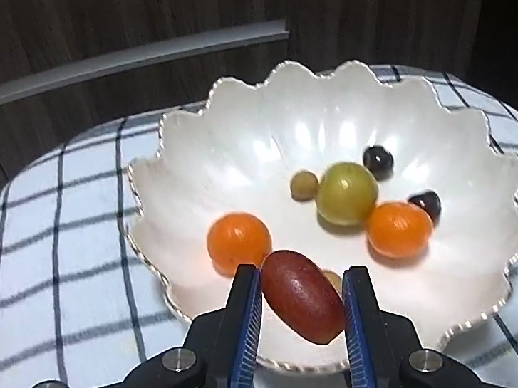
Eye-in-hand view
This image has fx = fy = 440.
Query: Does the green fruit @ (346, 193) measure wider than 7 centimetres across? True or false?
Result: False
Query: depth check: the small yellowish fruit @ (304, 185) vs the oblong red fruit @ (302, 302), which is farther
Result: The small yellowish fruit
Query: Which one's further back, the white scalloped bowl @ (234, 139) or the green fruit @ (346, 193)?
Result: The white scalloped bowl
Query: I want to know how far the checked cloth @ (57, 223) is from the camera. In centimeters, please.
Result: 33.4 centimetres
